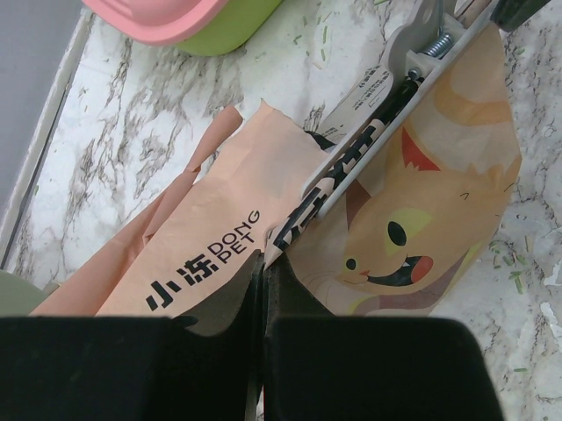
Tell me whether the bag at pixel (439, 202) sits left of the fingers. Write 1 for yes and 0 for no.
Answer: 0
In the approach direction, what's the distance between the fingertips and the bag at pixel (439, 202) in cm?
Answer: 2.1 cm
